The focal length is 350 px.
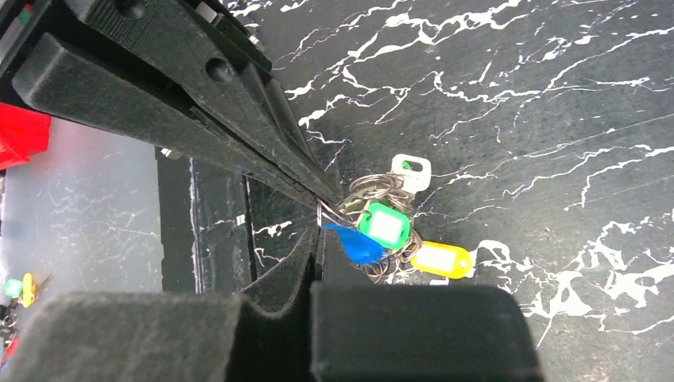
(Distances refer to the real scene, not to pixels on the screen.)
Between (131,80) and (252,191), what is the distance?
0.234 m

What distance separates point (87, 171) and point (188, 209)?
0.225 meters

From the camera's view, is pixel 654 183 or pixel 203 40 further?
pixel 654 183

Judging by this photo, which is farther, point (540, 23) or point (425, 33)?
point (425, 33)

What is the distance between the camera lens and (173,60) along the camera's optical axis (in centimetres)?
11.7

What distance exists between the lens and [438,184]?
0.268 metres

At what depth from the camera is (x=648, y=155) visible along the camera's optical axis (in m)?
0.215

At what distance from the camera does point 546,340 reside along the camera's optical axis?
22.0cm

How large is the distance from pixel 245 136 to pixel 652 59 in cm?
26.5

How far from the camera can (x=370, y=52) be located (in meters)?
0.316

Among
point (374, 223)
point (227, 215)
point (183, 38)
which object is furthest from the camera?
point (227, 215)

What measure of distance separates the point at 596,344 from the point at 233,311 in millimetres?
256

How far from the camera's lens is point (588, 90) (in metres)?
0.236

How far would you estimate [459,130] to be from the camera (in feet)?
0.881

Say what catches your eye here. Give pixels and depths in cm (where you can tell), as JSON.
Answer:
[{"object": "yellow tag", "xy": [441, 259], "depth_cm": 23.9}, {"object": "green key", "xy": [384, 225], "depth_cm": 18.4}, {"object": "blue key", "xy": [358, 245], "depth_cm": 17.9}, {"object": "white tag", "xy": [411, 169]}]

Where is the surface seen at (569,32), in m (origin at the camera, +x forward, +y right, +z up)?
(0.247, 0.168, 0.118)

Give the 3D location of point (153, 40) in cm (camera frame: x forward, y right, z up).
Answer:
(11.0, -5.9, 5.0)

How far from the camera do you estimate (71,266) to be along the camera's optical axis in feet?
1.506
